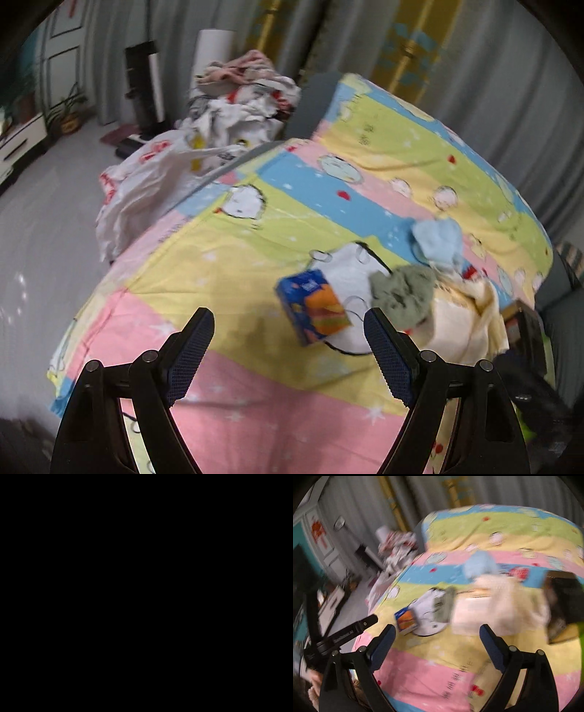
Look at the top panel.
Given 12 centimetres, is the cream cloth at pixel column 463, row 321 nearer the camera than that?
(A) No (B) Yes
A
Could you estimate how far the light blue cloth at pixel column 438, row 242 is from the camera?
(A) 30 centimetres (B) 14 centimetres
A
What's the spatial distance between the cream cloth at pixel column 463, row 321 and the light blue cloth at pixel column 438, row 242?
(A) 13 centimetres (B) 9 centimetres
A
What depth would a depth sensor at the camera report for the striped cartoon bedsheet at pixel column 255, row 255?
(A) 24 centimetres (B) 38 centimetres (C) 16 centimetres
A
What margin of depth does the white bag at pixel column 146, row 189 have over the grey-green cloth at pixel column 401, row 293?
(A) 7 centimetres (B) 13 centimetres
B
